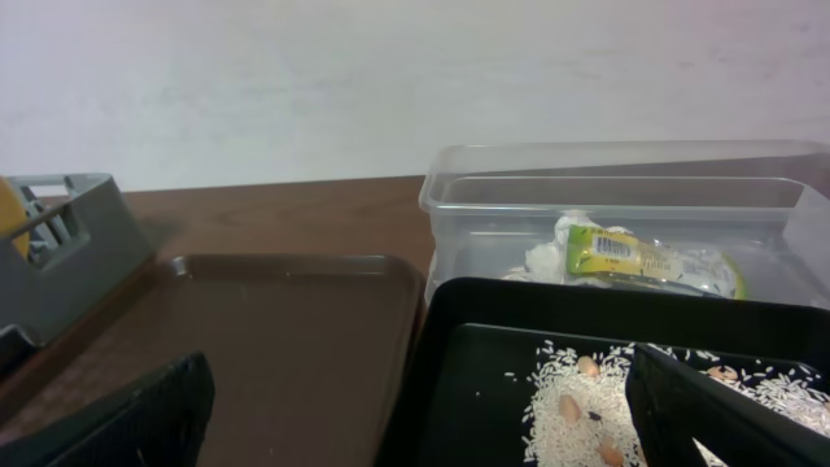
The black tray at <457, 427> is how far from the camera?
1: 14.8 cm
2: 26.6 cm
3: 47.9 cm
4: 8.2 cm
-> 2: 26.6 cm
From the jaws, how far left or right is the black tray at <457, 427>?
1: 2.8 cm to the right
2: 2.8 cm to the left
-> 1: 2.8 cm to the right
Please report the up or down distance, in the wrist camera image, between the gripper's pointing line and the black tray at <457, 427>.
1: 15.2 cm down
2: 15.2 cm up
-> 1: 15.2 cm down
